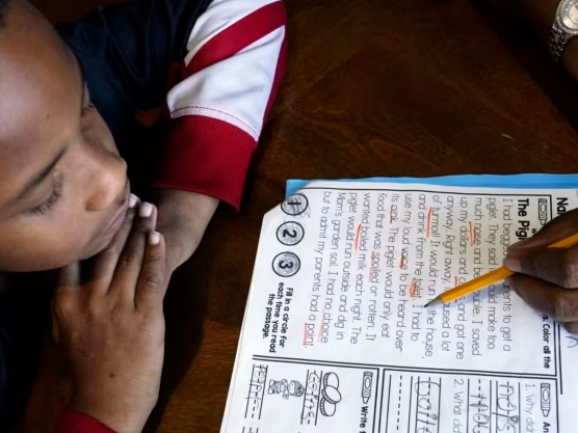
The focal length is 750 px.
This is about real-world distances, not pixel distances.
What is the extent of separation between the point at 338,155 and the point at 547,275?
218mm

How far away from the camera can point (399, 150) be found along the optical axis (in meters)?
0.67

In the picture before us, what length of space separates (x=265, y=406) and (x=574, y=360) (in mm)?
235

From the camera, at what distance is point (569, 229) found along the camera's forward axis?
0.57m

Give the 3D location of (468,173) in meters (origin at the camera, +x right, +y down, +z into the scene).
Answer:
(0.16, -0.04, 0.65)

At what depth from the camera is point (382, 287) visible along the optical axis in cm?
61

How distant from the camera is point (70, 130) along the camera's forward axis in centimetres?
51

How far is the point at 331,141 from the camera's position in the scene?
69 cm

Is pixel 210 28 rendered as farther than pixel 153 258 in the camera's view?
Yes

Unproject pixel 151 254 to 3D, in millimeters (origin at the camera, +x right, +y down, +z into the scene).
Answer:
(-115, 32, 627)

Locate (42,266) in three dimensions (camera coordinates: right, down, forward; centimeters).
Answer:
(-20, 4, 59)

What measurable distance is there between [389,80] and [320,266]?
0.65ft

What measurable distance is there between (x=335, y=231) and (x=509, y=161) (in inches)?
6.4

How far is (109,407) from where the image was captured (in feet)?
1.88

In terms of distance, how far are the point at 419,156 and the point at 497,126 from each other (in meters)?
0.07

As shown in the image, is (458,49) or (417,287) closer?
(417,287)

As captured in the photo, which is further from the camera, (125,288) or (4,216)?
(125,288)

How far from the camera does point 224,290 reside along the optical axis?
64 cm

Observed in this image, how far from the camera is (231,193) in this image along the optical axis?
0.68 meters

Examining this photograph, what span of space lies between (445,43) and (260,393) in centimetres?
38

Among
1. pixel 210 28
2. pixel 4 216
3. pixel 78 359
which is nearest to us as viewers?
pixel 4 216

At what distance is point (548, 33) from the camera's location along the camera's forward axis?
681 mm

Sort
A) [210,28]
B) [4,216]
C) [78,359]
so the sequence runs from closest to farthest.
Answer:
[4,216]
[78,359]
[210,28]
